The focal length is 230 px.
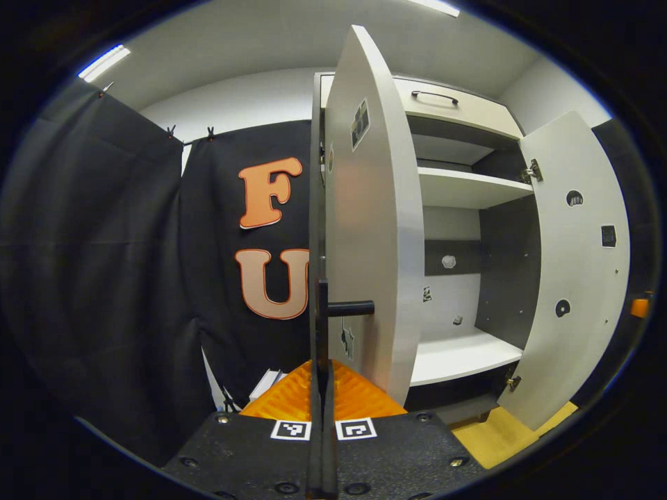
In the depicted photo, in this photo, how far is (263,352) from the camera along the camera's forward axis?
836 millimetres

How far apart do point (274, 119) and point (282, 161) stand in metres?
0.39

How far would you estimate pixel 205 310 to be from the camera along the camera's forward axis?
80.3cm

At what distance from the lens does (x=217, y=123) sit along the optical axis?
0.99m

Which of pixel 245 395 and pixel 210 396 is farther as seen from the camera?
pixel 245 395

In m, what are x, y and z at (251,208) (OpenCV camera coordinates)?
(-0.324, -0.189, 0.830)

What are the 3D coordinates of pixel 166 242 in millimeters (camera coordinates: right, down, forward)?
(-654, -36, 692)

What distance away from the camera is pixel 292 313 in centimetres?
80.6

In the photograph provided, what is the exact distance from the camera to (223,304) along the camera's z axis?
84.0 centimetres

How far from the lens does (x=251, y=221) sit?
0.83m

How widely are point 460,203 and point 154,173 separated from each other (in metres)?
1.10

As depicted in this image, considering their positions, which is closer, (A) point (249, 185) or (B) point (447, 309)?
(B) point (447, 309)

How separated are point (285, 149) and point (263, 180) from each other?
0.18m

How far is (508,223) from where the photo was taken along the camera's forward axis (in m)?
0.48

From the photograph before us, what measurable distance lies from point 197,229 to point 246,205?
0.813 feet

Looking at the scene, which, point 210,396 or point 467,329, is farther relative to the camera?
point 210,396

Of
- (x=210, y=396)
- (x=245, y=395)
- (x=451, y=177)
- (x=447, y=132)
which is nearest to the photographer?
(x=451, y=177)

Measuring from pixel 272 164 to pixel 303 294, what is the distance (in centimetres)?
61.2

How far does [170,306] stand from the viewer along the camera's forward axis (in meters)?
0.67

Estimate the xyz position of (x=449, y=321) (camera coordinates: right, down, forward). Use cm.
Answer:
(38.7, 26.5, 63.2)

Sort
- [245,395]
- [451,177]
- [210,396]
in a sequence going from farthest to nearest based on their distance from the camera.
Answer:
[245,395], [210,396], [451,177]

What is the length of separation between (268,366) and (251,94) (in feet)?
5.87

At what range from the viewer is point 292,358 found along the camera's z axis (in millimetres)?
824
